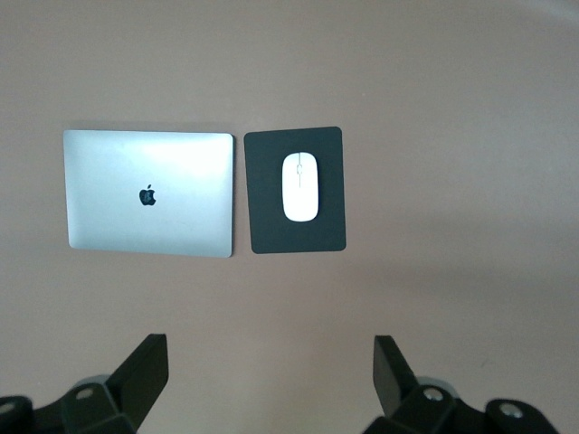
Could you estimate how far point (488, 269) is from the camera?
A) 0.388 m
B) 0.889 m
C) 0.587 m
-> C
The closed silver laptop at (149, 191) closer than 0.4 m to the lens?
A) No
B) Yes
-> A
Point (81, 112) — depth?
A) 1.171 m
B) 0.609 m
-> B
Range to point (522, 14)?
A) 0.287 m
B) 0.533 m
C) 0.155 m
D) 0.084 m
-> B
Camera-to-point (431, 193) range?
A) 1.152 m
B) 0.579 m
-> B
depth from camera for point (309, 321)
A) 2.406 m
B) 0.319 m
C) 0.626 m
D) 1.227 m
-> C
